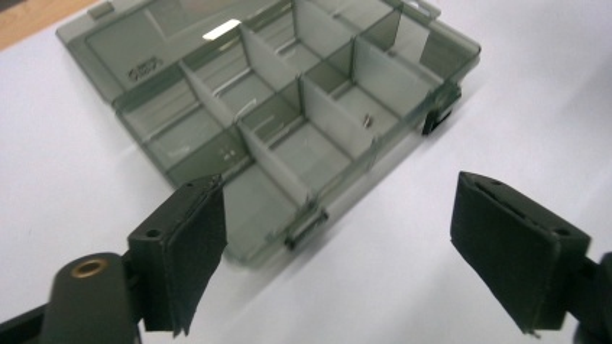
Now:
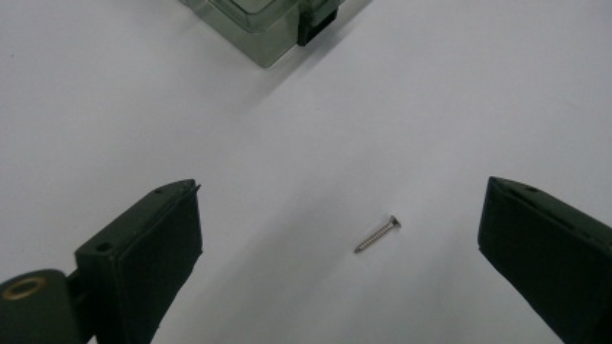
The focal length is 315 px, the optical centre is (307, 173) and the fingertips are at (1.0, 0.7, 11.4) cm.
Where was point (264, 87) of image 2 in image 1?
[248, 290]
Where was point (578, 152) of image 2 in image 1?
out of view
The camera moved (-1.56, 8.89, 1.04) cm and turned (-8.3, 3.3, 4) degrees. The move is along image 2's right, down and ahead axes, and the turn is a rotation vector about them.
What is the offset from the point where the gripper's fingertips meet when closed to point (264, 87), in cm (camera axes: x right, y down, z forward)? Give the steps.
Match in image 1: (248, 290)
Lens distortion: small
Corrected for the turn = (248, 290) rotated by (8.3, -3.3, -4) degrees = (238, 246)
Disparity in y = 246 - 87 = 159 px
Pixels from centre = 246 - 173 = 73 px
Depth = (focal length * move down - pixels from centre * move ahead) / disparity = (315 * 8.89 - 73 * 1.04) / 159 = (2800.35 - 75.92) / 159 = 2724.43 / 159 = 17.1 cm
Right of the camera = (x - centre x) * depth / focal length = (264 - 307) * 17.1 / 315 = -2.3 cm
Down from the camera = (y - centre y) * depth / focal length = (87 - 173) * 17.1 / 315 = -4.7 cm
Offset = (right, down, depth) - fingertips = (-2.3, -4.7, 17.1) - (1.0, 0.7, 11.4) = (-3.3, -5.4, 5.7) cm
Between the fingers? no
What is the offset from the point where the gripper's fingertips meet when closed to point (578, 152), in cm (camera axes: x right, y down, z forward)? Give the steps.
Match in image 1: out of view, so can't triangulate
Depth by eye: about 15.7 cm
Right of the camera: about 13.7 cm
Down from the camera: about -1.1 cm
Offset = (right, down, depth) - fingertips = (13.7, -1.1, 15.7) - (1.0, 0.7, 11.4) = (12.7, -1.8, 4.3) cm
Between the fingers? no
